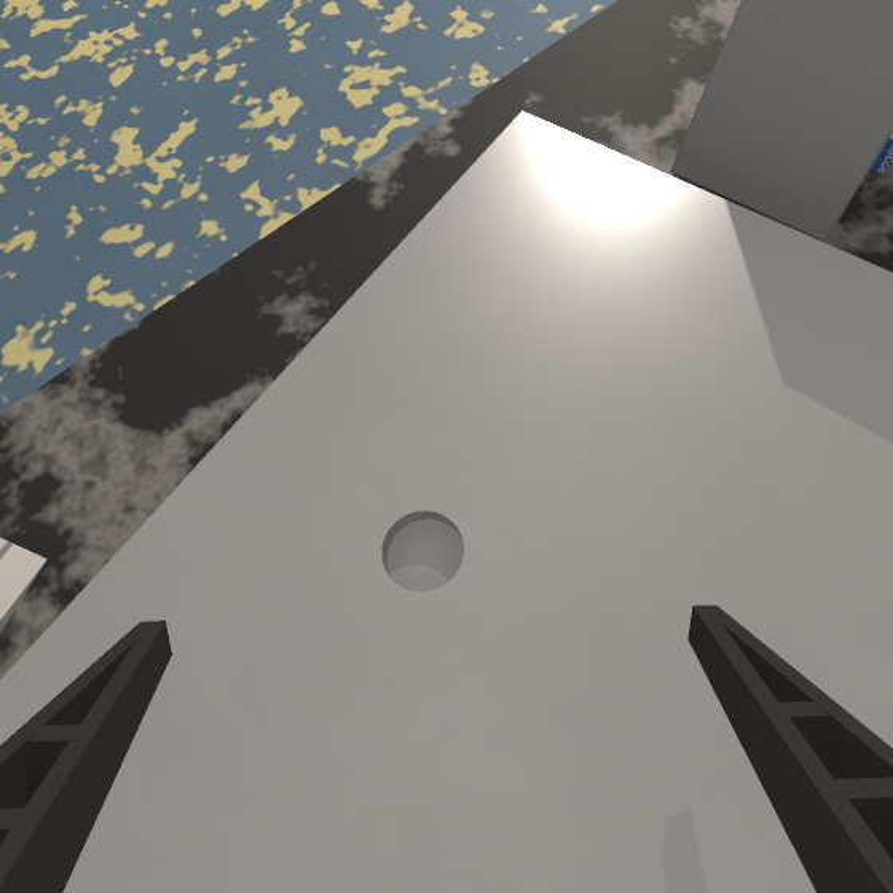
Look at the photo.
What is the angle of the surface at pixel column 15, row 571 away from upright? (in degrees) 81 deg
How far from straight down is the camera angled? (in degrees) 25 deg
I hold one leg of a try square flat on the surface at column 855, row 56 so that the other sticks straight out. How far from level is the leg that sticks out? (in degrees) 28 deg
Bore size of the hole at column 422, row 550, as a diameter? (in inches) 0.6 inches
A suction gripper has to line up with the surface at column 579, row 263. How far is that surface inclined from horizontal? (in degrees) 0 deg
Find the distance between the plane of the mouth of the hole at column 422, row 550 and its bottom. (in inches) 0.2 inches
